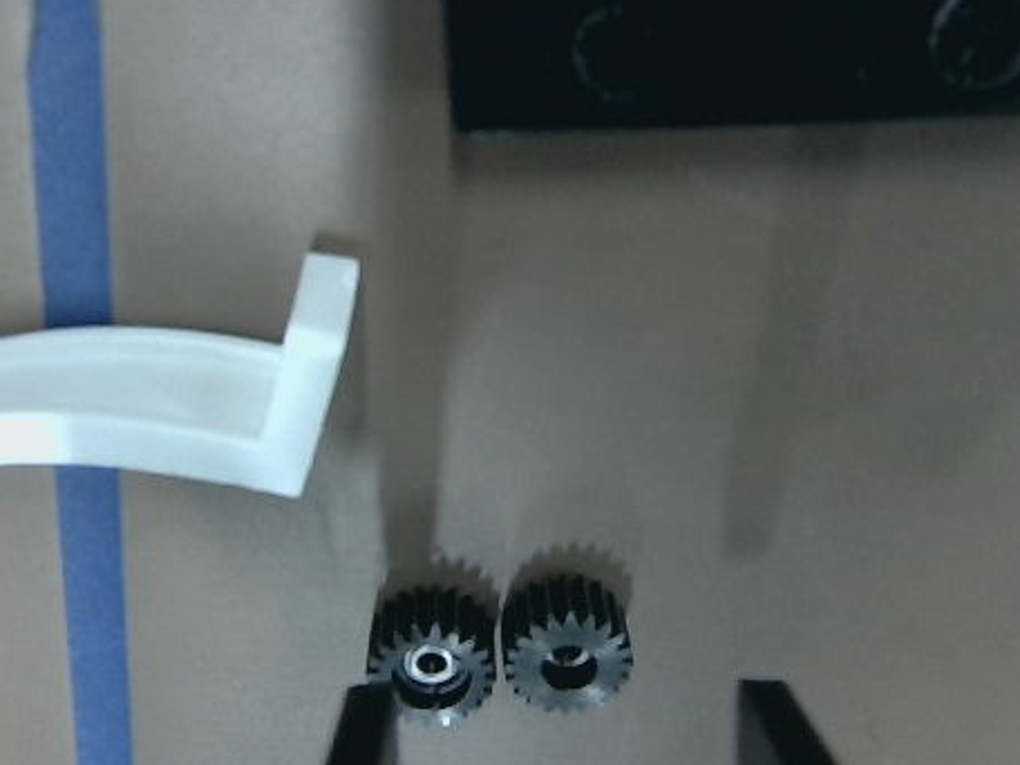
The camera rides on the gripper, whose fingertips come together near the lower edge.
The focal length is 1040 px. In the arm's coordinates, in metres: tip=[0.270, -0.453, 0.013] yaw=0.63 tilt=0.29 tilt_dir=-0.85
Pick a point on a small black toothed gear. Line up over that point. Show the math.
Small black toothed gear: at (564, 625)
Spot straight below the gripper: (556, 676)
Error right in the picture ≈ 0.001 m
Error up in the picture ≈ 0.010 m
Picture right, in the arm's axes = (cos(yaw), sin(yaw)) = (cos(0.63), sin(0.63)) = (0.808, 0.589)
Picture up, in the arm's axes = (-sin(yaw), cos(yaw)) = (-0.589, 0.808)
Move = error right × picture right + error up × picture up = 0.001 × (0.808, 0.589) + 0.010 × (-0.589, 0.808) = (-0.005, 0.009) m
Goal = tip + move = (0.270, -0.453) + (-0.005, 0.009) = (0.265, -0.444) m
Distance to move = √((-0.005)² + 0.009²) = 0.010 m
Lined up to begin with (within 0.02 m)? 0.010 < 0.02, so yes
